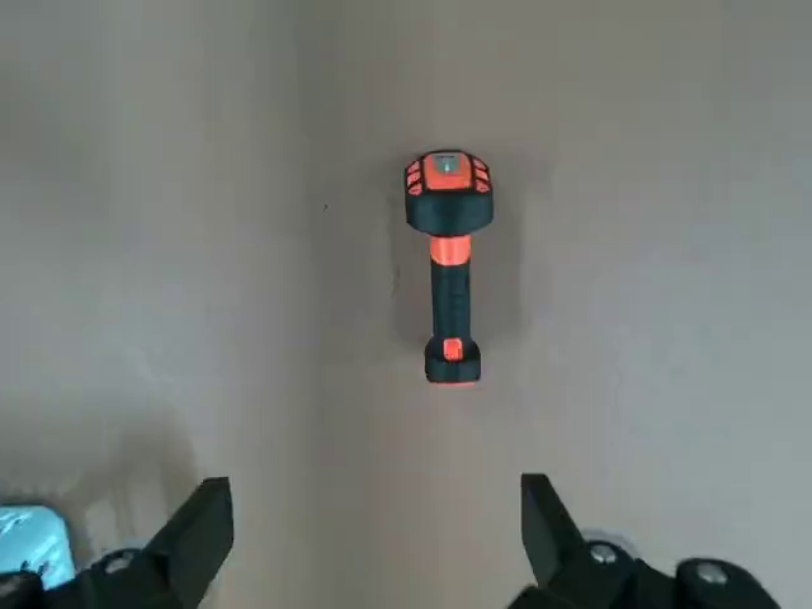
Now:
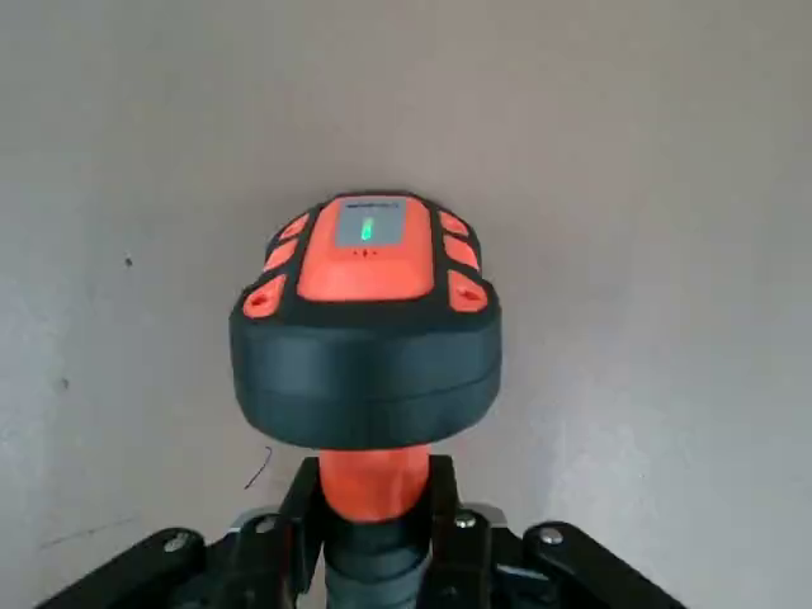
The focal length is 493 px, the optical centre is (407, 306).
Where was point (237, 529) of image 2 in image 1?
on the gripper
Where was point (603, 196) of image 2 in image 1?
[522, 136]
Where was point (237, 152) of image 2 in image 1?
[362, 151]
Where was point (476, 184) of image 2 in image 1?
[465, 143]
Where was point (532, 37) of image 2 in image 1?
[478, 73]
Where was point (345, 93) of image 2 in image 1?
[402, 116]
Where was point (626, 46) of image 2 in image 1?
[520, 67]
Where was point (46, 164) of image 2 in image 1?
[286, 173]
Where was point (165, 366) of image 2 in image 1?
[349, 248]
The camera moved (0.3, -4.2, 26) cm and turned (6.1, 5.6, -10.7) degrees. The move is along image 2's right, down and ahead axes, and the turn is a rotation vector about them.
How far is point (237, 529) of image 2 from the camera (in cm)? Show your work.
In image 1: it moves with the camera, so can't triangulate
Depth ≈ 10.8 cm
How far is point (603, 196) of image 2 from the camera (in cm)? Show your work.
In image 1: (522, 136)
Lens distortion: small
Without the rotation = (522, 136) rotated by (-6.1, -5.6, 10.7) degrees = (493, 214)
Parallax in x = 493 - 603 = -110 px
Pixels from centre = 493 - 407 = 86 px
Depth = (focal length × move right - pixels from centre × move ahead) / parallax = (493 × 0.3 - 86 × 26) / (-110) = (147.9 - 2236) / (-110) = -2088.1 / (-110) = 19.0 cm
